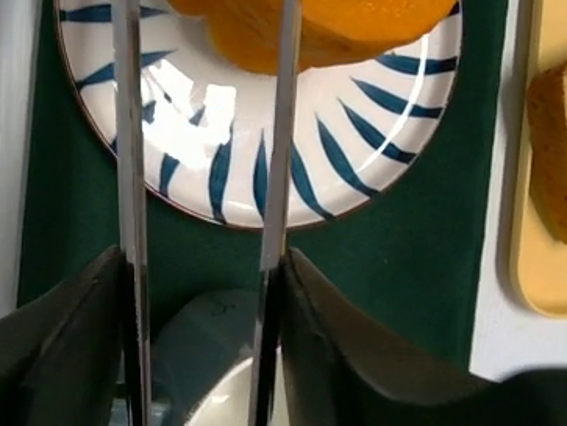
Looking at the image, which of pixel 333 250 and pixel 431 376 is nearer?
pixel 431 376

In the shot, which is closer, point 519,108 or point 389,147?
point 389,147

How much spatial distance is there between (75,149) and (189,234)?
0.07m

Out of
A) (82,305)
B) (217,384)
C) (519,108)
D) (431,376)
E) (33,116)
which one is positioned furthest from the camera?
(519,108)

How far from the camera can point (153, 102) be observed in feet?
0.90

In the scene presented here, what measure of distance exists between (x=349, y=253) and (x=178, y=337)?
10.9cm

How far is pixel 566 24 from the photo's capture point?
1.226 feet

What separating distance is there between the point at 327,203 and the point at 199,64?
93 millimetres

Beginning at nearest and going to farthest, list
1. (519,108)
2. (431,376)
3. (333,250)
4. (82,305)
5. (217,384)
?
(431,376) < (82,305) < (217,384) < (333,250) < (519,108)

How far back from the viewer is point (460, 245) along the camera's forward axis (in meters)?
0.34

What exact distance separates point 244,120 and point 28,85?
102mm

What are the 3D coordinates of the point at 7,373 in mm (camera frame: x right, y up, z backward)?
(-33, -19, -71)

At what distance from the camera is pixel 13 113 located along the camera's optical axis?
0.881ft

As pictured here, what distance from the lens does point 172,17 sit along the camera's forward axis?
27.5cm

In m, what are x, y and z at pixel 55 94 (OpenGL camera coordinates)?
(-0.102, 0.053, -0.263)

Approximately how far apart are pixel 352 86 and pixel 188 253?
0.387 feet

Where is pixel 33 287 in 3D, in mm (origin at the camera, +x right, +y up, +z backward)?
(-114, -34, -271)

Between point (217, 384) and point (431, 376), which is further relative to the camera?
point (217, 384)

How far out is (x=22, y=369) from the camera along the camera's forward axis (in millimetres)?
76

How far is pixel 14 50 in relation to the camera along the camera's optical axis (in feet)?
0.87

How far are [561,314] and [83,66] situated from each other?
0.31 metres

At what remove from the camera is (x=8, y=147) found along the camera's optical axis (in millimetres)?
269

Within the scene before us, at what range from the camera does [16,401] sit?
0.232ft
